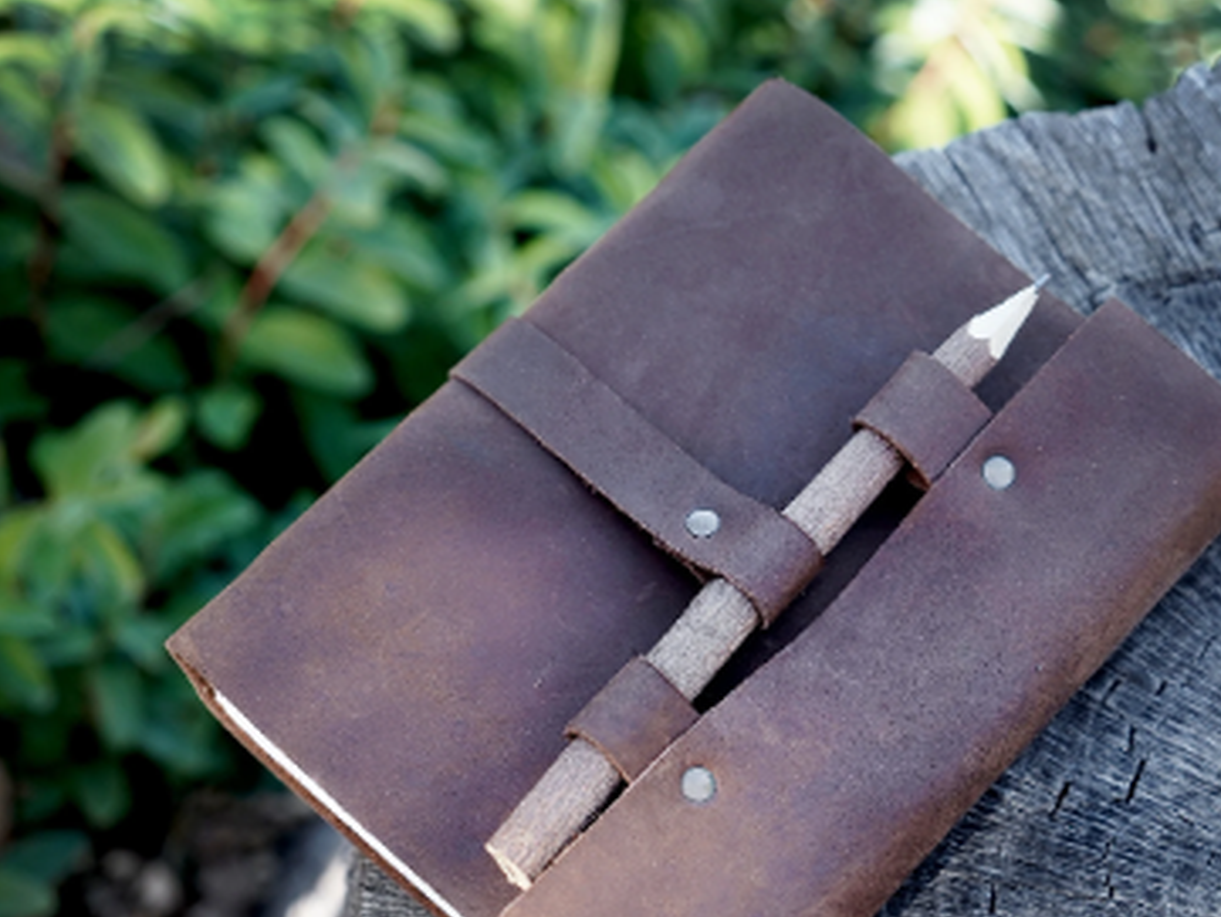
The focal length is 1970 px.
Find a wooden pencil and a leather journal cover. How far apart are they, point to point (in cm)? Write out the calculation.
Wooden pencil: at (735, 610), depth ≈ 41.6 cm
Leather journal cover: at (596, 570), depth ≈ 42.5 cm
Offset in the image plane ≈ 3.1 cm
Depth offset = 42.5 - 41.6 = 0.9 cm
Total distance = sqrt(offset in the image plane^2 + depth offset^2) = sqrt(3.1^2 + 0.9^2) = 3.2 cm
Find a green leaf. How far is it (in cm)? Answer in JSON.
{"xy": [306, 353], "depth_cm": 59.3}
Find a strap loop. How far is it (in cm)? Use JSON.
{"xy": [640, 468], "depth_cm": 42.7}
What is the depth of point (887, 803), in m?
0.40
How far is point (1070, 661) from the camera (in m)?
0.42
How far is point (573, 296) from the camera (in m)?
0.45
